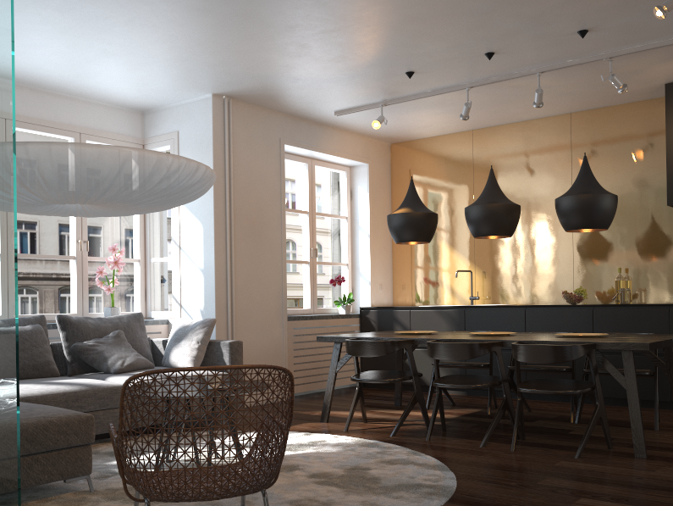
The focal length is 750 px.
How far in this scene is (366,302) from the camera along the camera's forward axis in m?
8.43

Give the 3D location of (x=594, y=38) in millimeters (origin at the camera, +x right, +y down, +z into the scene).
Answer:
(1835, -1518, 5482)

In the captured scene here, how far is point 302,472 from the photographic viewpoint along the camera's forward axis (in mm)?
4050

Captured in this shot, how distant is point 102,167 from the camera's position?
3.30 meters

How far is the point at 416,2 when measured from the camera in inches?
187

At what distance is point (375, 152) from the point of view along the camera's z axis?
8.64 metres

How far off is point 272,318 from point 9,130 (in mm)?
5120

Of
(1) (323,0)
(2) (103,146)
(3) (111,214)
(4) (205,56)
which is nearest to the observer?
(2) (103,146)

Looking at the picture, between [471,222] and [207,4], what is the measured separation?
239cm

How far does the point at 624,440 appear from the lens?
195 inches

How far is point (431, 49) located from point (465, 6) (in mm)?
805

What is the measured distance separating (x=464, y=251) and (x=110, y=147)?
5.53m

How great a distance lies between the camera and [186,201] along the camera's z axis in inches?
158

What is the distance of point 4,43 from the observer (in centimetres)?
210

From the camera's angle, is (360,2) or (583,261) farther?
(583,261)

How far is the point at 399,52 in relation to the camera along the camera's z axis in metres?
5.69

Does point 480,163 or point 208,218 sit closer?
point 208,218

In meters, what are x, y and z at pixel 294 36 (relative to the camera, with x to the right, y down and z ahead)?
(-0.30, -1.49, 5.29)

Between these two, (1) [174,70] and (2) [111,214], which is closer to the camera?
(2) [111,214]

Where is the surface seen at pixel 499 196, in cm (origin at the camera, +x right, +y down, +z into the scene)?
(120, -41, 558)

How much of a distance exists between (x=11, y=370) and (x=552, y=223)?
6.45 meters

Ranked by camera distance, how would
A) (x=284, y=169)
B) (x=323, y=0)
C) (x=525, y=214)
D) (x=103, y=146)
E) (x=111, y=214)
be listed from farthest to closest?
(x=525, y=214)
(x=284, y=169)
(x=323, y=0)
(x=111, y=214)
(x=103, y=146)

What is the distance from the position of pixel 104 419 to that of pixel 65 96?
308cm
